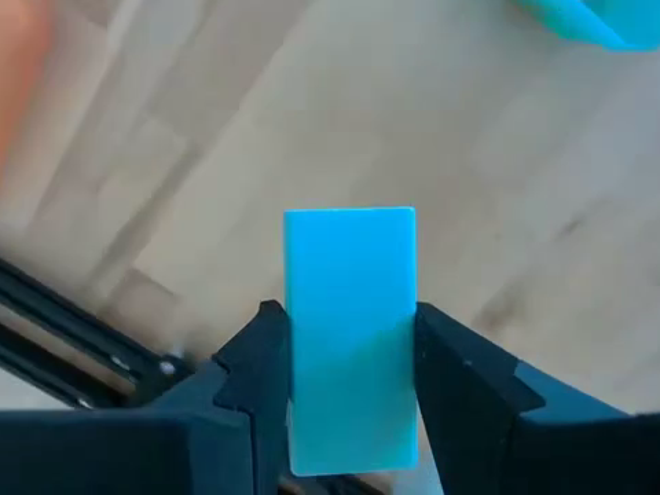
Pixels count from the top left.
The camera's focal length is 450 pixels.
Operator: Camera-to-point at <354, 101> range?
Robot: It's roughly 11.8 inches from the lens.
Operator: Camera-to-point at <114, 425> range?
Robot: It's roughly 1.3 inches from the lens.
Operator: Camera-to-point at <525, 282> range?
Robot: It's roughly 13.8 inches from the lens.
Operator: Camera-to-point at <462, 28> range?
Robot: It's roughly 11.3 inches from the lens.
